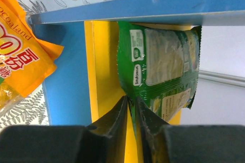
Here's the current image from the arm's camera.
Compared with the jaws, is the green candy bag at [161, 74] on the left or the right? right
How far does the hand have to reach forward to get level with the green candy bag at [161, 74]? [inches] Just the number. 1.2
